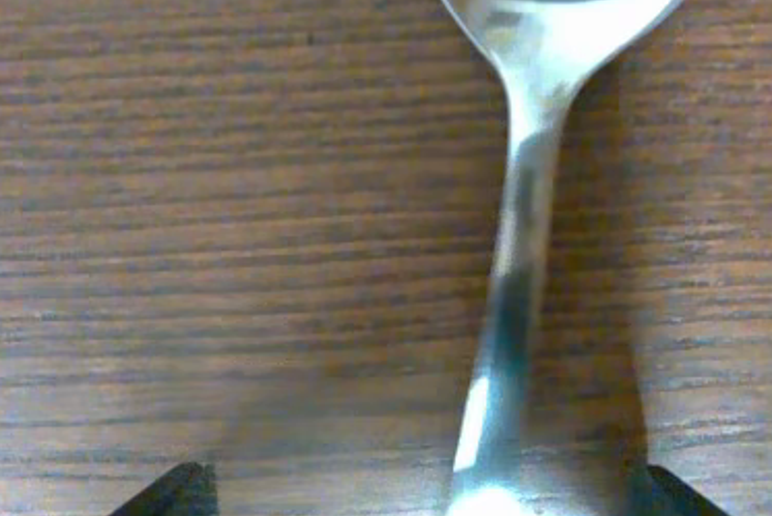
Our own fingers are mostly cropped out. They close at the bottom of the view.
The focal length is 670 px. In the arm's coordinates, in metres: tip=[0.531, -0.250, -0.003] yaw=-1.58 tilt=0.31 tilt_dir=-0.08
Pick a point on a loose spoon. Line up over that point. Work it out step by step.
Loose spoon: at (528, 191)
Spot straight below the gripper: (412, 487)
Error right in the image ~ 0.016 m
Error up in the image ~ 0.043 m
Image right, in the arm's axes = (cos(yaw), sin(yaw)) = (cos(-1.58), sin(-1.58)) = (-0.009, -1.000)
Image up, in the arm's axes = (-sin(yaw), cos(yaw)) = (1.000, -0.009)
Move = error right * image right + error up * image up = 0.016 * (-0.009, -1.000) + 0.043 * (1.000, -0.009) = (0.043, -0.016) m
New position = tip + move = (0.531, -0.250) + (0.043, -0.016) = (0.574, -0.266) m
Length of the move = sqrt(0.043**2 + (-0.016)**2) = 0.046 m
Lined up before the move (within 0.02 m)? 0.046 >= 0.02, so no
